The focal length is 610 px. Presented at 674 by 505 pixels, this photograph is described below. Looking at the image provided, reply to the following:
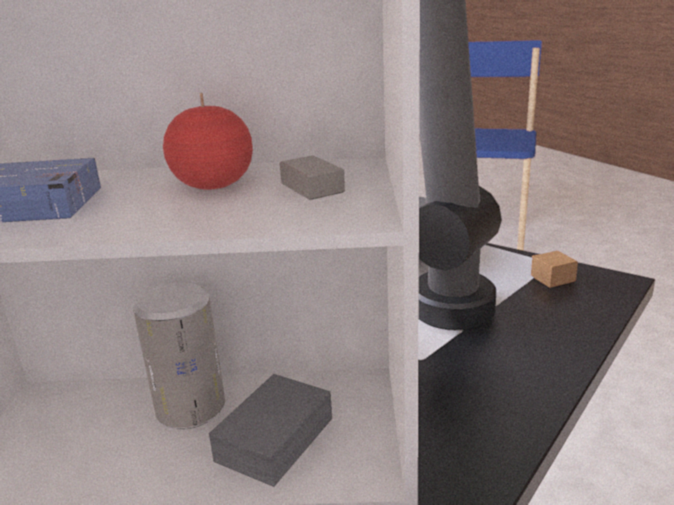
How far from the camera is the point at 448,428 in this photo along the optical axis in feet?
1.835

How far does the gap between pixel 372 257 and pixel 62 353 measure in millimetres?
334

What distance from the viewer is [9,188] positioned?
425 mm

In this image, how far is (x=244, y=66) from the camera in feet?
1.683

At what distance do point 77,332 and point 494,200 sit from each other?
1.555ft

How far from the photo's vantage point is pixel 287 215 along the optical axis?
42.0cm

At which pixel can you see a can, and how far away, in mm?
[180, 353], 527 mm

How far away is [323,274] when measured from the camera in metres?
0.591

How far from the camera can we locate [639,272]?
2.467m

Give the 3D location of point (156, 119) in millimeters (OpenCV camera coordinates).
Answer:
(-156, -116, 531)

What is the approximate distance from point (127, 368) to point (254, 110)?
303mm

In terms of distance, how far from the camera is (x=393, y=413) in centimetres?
56.8

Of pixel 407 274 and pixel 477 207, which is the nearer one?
pixel 407 274

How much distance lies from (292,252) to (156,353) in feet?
0.501

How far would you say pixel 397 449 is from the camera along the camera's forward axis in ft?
1.721

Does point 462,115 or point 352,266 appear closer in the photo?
point 352,266

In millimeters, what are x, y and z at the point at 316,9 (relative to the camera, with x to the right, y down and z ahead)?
(-17, -196, 494)

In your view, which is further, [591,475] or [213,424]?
[591,475]

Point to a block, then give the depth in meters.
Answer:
[271,428], 0.509 meters
